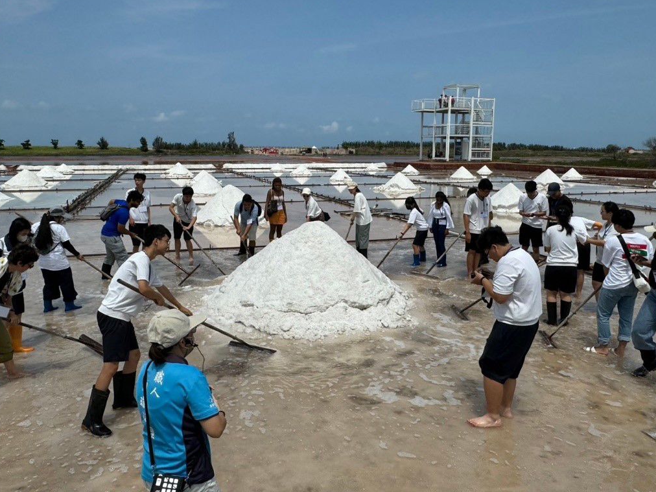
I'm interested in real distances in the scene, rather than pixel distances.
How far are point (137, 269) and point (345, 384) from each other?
5.18ft

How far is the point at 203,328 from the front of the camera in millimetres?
4941

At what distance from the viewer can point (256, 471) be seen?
2713 mm

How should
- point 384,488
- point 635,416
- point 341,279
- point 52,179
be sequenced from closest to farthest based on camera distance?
1. point 384,488
2. point 635,416
3. point 341,279
4. point 52,179

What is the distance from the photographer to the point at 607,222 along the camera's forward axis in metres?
4.72

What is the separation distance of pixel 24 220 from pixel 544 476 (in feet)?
12.2

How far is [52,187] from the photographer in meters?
18.2

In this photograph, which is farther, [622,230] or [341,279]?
[341,279]

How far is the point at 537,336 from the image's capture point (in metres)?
4.57

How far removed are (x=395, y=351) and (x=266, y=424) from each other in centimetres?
143

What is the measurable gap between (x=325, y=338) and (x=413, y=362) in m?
0.81

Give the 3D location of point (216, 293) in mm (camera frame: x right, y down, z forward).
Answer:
(-1078, 462, 5271)

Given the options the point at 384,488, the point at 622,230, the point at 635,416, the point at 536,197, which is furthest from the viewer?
the point at 536,197

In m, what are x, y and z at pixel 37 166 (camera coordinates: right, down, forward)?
(-14.33, -3.91, 26.98)

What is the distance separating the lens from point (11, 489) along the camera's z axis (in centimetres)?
260

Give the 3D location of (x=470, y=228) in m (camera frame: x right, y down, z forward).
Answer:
(1.64, -0.20, 6.23)

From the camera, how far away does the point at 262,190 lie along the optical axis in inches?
686

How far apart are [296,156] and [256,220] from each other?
41.8m

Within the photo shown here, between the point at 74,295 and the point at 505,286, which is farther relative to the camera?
the point at 74,295

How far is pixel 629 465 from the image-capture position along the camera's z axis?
9.10 feet

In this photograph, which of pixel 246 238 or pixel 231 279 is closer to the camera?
pixel 231 279

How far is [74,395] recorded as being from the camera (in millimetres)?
3575

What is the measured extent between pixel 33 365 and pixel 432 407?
291 cm
